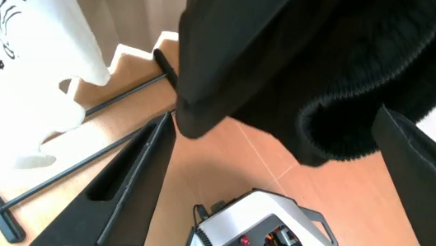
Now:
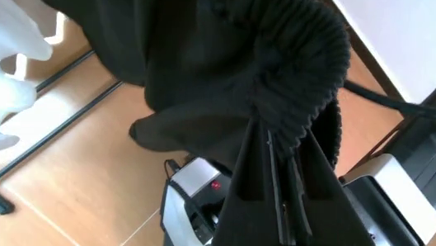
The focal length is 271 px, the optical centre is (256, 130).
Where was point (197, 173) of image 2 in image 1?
[227, 224]
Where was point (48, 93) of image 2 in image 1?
[92, 120]
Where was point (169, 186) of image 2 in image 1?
[195, 235]
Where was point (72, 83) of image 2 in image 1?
[115, 114]
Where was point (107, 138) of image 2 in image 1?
hidden
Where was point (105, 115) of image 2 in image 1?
hidden
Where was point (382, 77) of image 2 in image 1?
hidden
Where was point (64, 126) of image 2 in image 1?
[97, 156]
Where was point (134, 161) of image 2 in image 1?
[158, 202]
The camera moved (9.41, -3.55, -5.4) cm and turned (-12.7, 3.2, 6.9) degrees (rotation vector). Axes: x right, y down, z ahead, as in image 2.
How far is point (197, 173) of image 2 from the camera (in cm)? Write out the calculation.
Same point in image 1: (227, 224)
Lens distortion: small
Without the rotation = (227, 224) rotated by (12.7, -3.2, -6.9) degrees = (221, 165)
Shift in x = 221 - 197 = 24 px
Pixels from centre = 221 - 256 = -35 px
Depth = (focal length · move right - pixels from centre · move ahead) / shift = (271 · 9.41 - (-35) · (-5.4)) / 24 = (2550.11 - 189) / 24 = 2361.11 / 24 = 98.4 cm
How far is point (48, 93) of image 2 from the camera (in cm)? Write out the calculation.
Same point in image 1: (92, 120)
Lens distortion: small
Without the rotation = (92, 120) rotated by (12.7, -3.2, -6.9) degrees = (62, 79)
Shift in x = 62 - 48 = 14 px
Pixels from centre = 62 - 256 = -194 px
Depth = (focal length · move right - pixels from centre · move ahead) / shift = (271 · 9.41 - (-194) · (-5.4)) / 14 = (2550.11 - 1047.6) / 14 = 1502.51 / 14 = 107.3 cm
